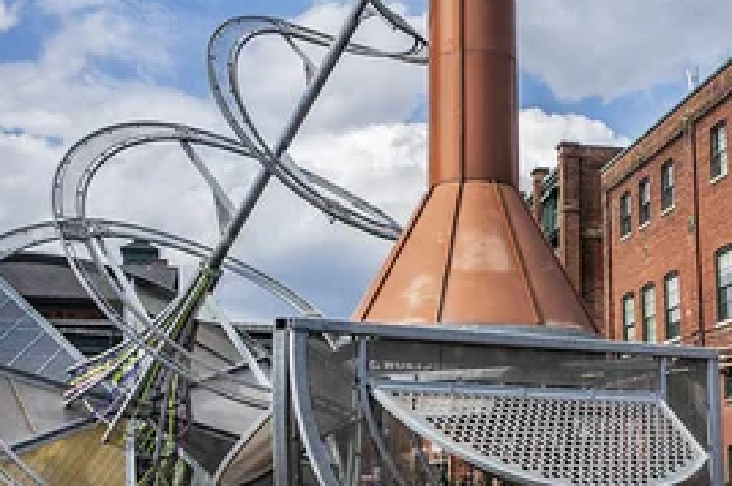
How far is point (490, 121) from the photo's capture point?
16069 millimetres

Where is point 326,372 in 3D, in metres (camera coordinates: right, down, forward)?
(-0.44, 1.49, 12.76)

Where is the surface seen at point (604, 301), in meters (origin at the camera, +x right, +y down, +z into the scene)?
(10.04, 2.47, 45.38)

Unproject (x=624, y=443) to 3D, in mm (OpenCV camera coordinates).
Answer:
(3169, 2465, 13241)

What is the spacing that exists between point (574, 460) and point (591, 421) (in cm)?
72

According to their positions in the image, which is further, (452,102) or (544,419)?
(452,102)

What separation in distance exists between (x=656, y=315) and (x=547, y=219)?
15597 millimetres

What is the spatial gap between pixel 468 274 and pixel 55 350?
13.1 meters

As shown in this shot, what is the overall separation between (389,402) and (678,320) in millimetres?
26054

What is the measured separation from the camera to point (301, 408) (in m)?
12.1

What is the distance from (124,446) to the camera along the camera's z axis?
21197mm

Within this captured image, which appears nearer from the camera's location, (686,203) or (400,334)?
(400,334)

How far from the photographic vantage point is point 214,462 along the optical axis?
23160mm

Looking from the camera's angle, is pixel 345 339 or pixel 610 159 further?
pixel 610 159

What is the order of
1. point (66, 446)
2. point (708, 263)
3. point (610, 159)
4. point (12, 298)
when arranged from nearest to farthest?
point (66, 446)
point (12, 298)
point (708, 263)
point (610, 159)

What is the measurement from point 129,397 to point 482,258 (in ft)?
29.1

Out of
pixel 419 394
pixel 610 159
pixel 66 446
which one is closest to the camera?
pixel 419 394

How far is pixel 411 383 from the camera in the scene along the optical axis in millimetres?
12682

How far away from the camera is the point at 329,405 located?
12.8 metres

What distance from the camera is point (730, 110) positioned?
1284 inches

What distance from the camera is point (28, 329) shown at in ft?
81.2

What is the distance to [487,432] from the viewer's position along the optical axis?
12.6 meters

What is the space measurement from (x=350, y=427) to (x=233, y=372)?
12.9 meters
